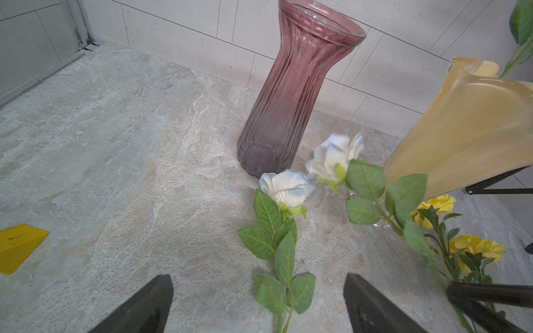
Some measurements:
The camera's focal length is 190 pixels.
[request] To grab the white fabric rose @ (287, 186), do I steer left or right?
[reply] right
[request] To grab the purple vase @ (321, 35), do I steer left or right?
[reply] right
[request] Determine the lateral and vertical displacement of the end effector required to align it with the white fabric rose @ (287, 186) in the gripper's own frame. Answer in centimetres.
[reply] right by 3.9 cm and down by 4.6 cm
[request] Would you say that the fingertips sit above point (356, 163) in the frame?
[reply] no
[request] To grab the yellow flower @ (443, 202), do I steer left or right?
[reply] right
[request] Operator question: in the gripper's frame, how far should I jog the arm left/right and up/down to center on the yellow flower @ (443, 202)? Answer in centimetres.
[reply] right by 34.1 cm and down by 11.4 cm
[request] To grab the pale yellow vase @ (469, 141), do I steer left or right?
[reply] right
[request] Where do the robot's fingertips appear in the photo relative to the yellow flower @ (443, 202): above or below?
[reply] below
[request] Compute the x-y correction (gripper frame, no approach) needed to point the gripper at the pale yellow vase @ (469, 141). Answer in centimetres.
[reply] right by 22.0 cm and up by 2.7 cm
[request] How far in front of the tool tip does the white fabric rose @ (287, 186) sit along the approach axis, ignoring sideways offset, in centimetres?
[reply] 16.3 cm
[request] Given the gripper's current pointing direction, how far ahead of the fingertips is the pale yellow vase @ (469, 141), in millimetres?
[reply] 127 mm
